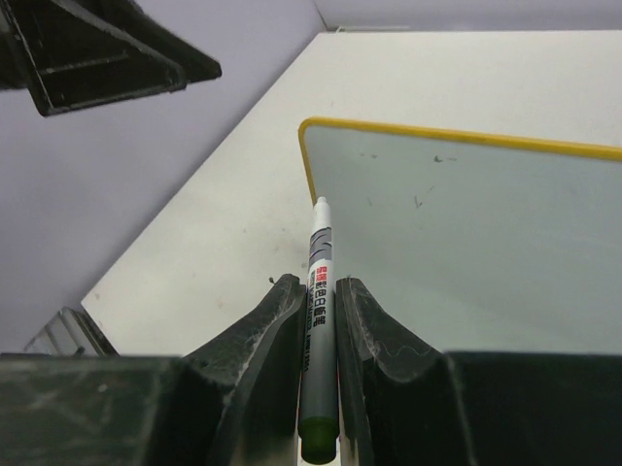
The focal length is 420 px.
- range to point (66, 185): 68 centimetres
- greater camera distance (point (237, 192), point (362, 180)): point (237, 192)
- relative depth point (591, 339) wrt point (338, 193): -10 centimetres
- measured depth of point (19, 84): 30 centimetres
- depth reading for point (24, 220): 65 centimetres
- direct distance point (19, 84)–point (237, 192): 41 centimetres
